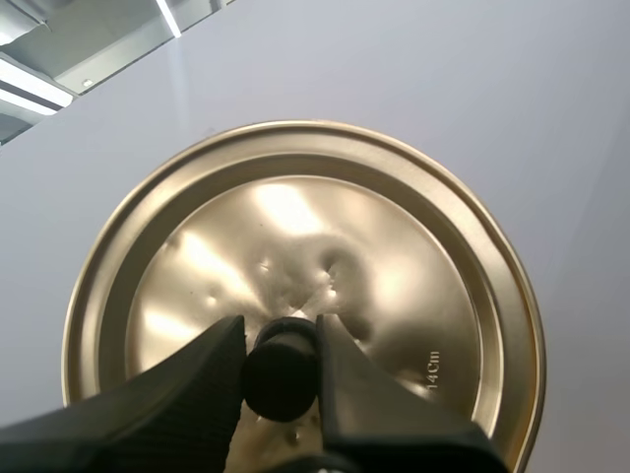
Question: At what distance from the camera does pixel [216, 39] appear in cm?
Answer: Roughly 44.6cm

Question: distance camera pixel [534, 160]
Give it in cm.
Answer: Roughly 44.3cm

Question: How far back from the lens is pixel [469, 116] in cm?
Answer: Roughly 42.8cm

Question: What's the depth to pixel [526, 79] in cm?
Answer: Roughly 43.1cm

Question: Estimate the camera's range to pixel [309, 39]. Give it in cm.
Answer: Roughly 44.1cm

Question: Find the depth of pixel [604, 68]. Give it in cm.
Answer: Roughly 44.3cm

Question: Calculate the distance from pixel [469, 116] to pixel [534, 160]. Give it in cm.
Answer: Roughly 9.5cm

